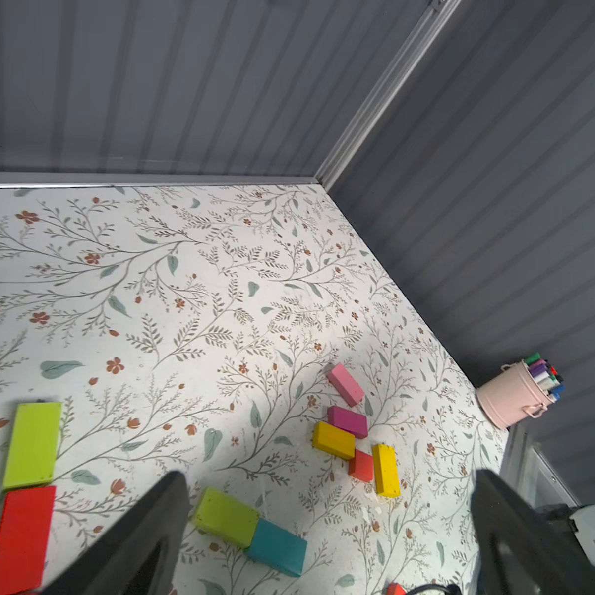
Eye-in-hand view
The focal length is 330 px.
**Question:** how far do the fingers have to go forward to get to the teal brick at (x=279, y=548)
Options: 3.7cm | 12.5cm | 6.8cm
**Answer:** 12.5cm

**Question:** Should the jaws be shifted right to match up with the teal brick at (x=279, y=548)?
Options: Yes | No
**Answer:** No

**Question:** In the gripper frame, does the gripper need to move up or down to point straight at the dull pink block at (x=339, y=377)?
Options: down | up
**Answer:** down

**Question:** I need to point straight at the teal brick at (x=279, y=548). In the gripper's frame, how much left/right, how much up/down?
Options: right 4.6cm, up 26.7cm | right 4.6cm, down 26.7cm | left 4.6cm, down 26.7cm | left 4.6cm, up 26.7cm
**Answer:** left 4.6cm, down 26.7cm

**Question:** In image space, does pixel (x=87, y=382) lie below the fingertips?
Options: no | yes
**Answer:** no

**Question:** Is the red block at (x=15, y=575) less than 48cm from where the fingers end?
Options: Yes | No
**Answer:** Yes

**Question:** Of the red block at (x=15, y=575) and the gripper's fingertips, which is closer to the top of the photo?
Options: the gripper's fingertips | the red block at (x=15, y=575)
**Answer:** the gripper's fingertips

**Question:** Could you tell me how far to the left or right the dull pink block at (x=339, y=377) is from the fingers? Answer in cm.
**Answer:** right 1.9cm

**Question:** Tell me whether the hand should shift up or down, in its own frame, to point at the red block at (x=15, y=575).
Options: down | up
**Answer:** down

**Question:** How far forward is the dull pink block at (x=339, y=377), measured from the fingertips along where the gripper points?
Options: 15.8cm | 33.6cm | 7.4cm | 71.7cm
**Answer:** 33.6cm

